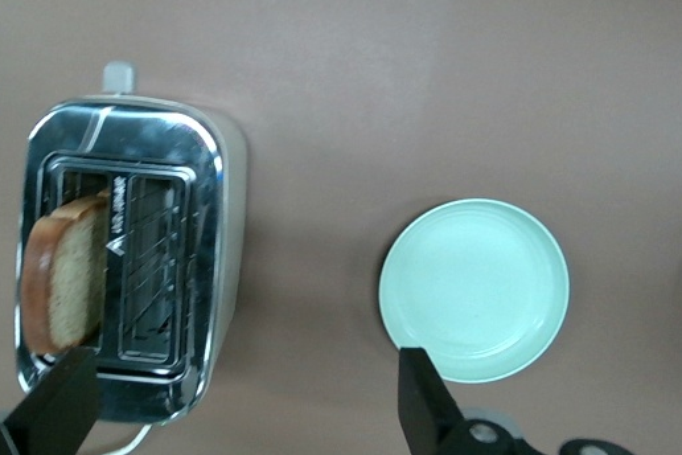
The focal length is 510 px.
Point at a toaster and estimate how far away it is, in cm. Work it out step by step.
Location: (164, 162)
Edges: (109, 419), (145, 98)
Size in pixels = sqrt((145 - 109)^2 + (419 - 98)^2) = 323 px
Actual size ≈ 24.7 cm
Depth = focal length * actual size / size in pixels = 510 * 24.7 / 323 = 39.0 cm
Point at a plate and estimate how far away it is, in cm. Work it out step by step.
Location: (476, 271)
Edges: (399, 237), (553, 340)
Size in pixels = sqrt((553 - 399)^2 + (340 - 237)^2) = 185 px
Actual size ≈ 19.7 cm
Depth = focal length * actual size / size in pixels = 510 * 19.7 / 185 = 54.3 cm
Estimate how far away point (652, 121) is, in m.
0.538
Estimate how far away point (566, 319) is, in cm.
55.7
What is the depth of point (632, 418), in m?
0.563
